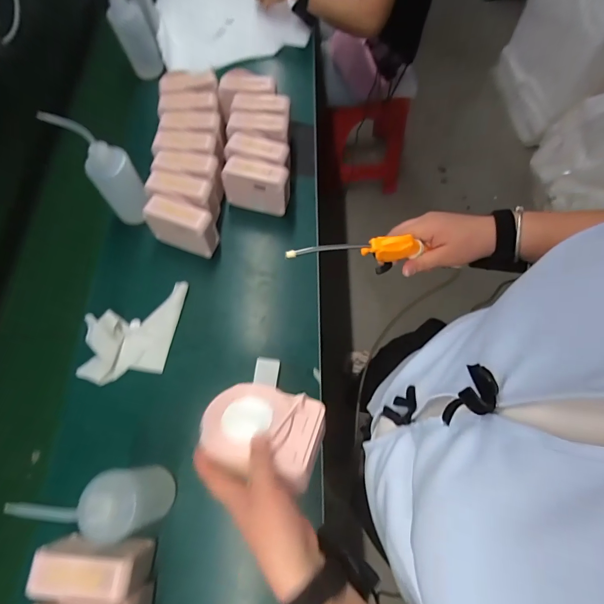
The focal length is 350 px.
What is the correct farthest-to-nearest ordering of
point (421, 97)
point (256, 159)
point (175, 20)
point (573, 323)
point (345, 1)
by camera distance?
point (421, 97)
point (175, 20)
point (345, 1)
point (256, 159)
point (573, 323)

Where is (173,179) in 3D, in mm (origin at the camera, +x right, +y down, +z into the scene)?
(-242, -229, 659)

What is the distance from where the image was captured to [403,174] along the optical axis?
1.583 metres

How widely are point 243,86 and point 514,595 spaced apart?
0.854 metres

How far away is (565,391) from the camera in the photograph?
0.196 m

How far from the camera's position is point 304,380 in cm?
61.5

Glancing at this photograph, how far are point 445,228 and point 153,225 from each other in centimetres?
50.8

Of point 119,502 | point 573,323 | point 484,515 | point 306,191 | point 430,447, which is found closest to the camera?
point 484,515

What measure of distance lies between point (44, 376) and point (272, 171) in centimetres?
56.3

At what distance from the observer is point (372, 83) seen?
3.745 feet

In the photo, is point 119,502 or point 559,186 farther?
point 559,186

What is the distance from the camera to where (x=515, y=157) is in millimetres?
1641

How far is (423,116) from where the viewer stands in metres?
1.423

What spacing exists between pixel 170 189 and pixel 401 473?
1.923 feet

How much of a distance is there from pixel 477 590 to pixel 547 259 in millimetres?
227

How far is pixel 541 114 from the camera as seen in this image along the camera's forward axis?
1549 mm

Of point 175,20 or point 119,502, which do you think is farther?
point 175,20

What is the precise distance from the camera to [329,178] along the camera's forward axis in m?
1.559

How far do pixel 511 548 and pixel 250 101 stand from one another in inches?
31.21

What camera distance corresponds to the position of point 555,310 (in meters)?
0.237

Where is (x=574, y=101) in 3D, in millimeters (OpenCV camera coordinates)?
(1097, -809, 1448)

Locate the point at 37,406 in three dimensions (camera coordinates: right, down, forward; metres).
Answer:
(-0.469, 0.185, 0.621)

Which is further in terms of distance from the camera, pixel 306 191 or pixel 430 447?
pixel 306 191
